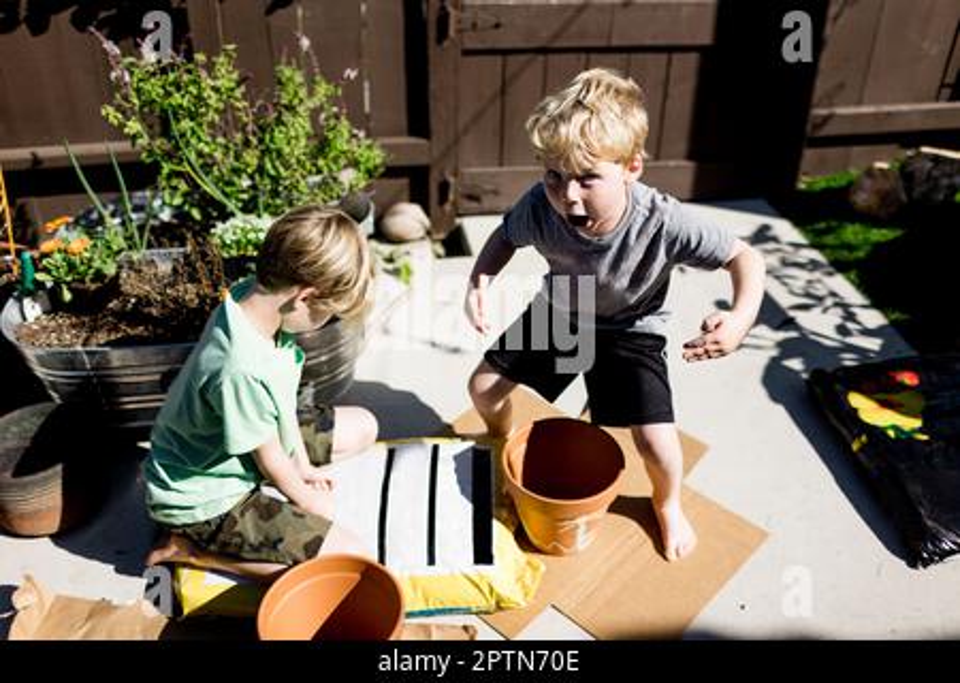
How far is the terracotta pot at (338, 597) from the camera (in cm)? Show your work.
Edges: (260, 602), (404, 600)
True size ≈ 37.7 cm
Size in pixels = sqrt((404 - 260)^2 + (602 - 600)^2) = 144 px
Focal length ≈ 810 px
Distance = focal length * true size / size in pixels = 810 * 37.7 / 144 = 212.1 cm
